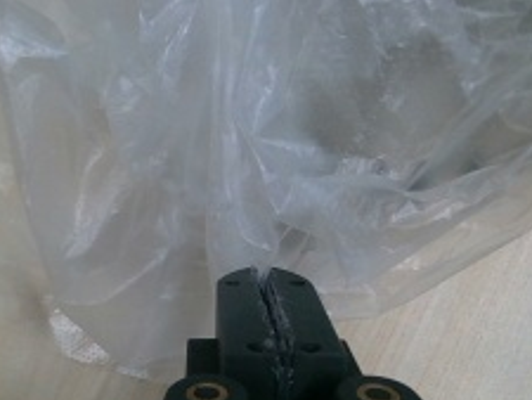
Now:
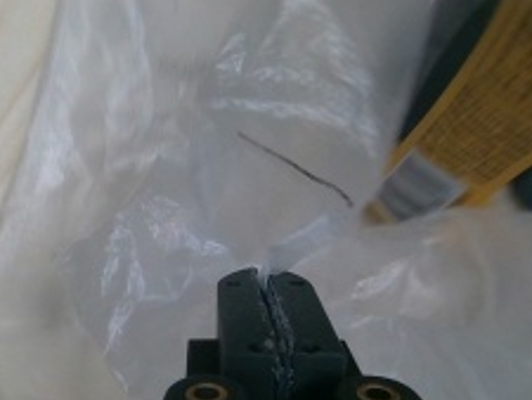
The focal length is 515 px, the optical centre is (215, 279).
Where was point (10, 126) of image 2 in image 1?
out of view
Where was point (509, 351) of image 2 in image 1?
[380, 63]
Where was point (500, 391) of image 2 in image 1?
[373, 98]
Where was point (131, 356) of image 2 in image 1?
[23, 110]
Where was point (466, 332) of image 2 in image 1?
[339, 53]
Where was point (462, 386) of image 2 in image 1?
[337, 99]
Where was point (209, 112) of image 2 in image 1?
out of view
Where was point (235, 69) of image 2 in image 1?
out of view
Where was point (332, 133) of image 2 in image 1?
out of view
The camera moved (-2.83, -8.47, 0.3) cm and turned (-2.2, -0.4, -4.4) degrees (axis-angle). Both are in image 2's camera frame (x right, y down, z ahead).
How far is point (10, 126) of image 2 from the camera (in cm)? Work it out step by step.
Match in image 1: out of view, so can't triangulate
Depth: about 16.7 cm
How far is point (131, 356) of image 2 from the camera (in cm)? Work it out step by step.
Match in image 1: (23, 110)
Lens distortion: small
Corrected for the turn = (23, 110) rotated by (2.2, 0.4, 4.4) degrees = (39, 74)
Parallax in y = 74 - 356 = -282 px
Pixels from centre = 74 - 279 = -205 px
Depth = (focal length * move down - pixels from centre * move ahead) / parallax = (515 * (-8.47) - (-205) * 0.3) / (-282) = (-4362.05 - (-61.5)) / (-282) = -4300.55 / (-282) = 15.3 cm
